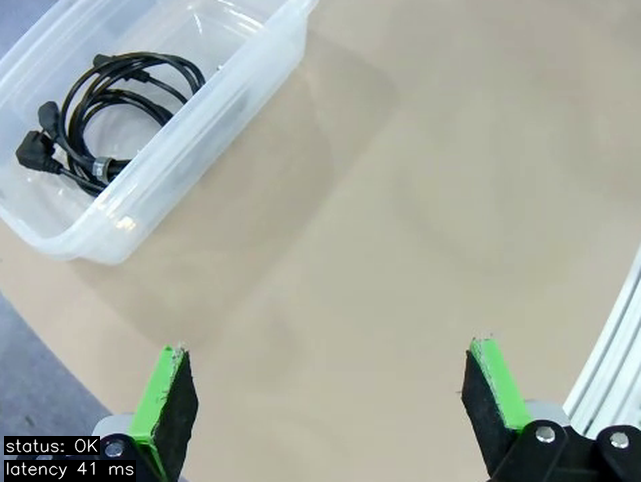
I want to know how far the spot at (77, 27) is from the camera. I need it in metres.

approx. 0.410 metres

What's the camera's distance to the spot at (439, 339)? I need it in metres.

approx. 0.394 metres

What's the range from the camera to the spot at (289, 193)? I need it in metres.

approx. 0.438 metres

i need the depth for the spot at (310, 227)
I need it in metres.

approx. 0.428 metres

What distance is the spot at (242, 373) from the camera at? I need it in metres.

approx. 0.393 metres

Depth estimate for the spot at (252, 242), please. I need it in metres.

approx. 0.426 metres

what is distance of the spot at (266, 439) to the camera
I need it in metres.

approx. 0.375 metres

